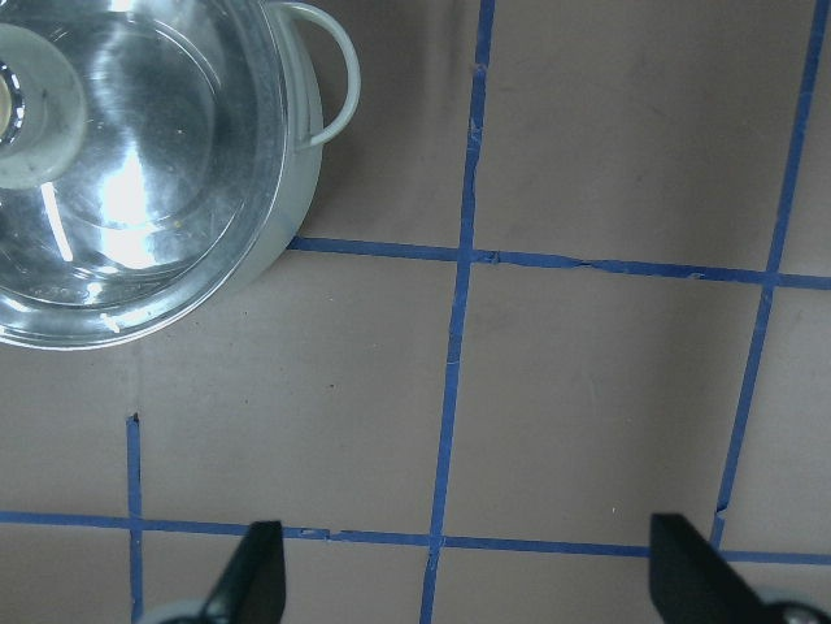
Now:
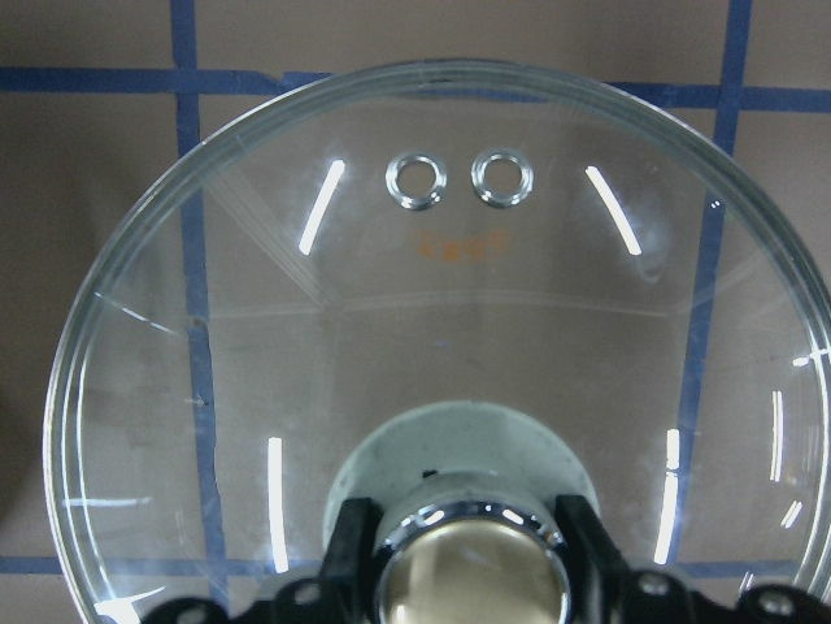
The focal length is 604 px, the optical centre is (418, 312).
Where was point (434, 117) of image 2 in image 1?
out of view
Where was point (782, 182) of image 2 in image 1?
out of view
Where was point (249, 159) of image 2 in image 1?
out of view
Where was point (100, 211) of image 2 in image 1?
out of view
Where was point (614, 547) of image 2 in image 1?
on the gripper
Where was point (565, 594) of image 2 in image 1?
moved
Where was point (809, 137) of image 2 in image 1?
out of view
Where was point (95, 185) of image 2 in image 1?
out of view
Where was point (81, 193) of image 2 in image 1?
out of view
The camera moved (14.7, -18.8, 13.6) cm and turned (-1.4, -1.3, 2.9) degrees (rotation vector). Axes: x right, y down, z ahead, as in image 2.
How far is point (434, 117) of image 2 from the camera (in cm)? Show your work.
Match in image 1: out of view, so can't triangulate
Estimated depth ≈ 24.4 cm
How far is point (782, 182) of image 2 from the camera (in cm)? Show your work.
Match in image 1: out of view, so can't triangulate
Estimated depth ≈ 27.3 cm
